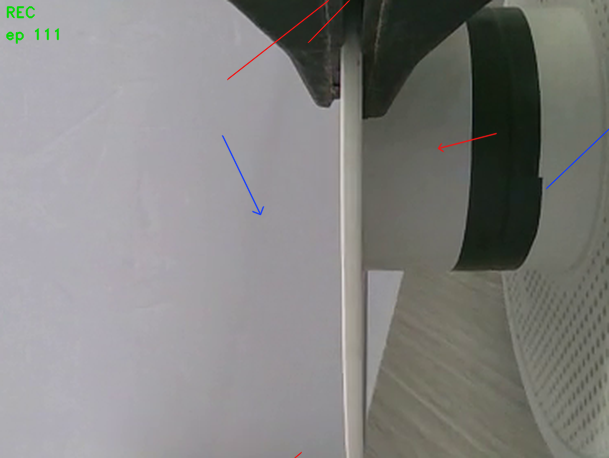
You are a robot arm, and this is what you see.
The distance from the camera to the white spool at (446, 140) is 0.165 m.
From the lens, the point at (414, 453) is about 0.374 m away.
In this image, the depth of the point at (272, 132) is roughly 0.409 m.
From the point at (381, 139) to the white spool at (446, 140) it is 0.017 m.
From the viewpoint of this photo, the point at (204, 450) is 0.442 m away.
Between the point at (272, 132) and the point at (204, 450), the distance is 0.217 m.
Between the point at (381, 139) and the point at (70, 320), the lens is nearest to the point at (381, 139).
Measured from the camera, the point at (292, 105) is 0.409 m away.
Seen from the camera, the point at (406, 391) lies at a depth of 0.389 m.
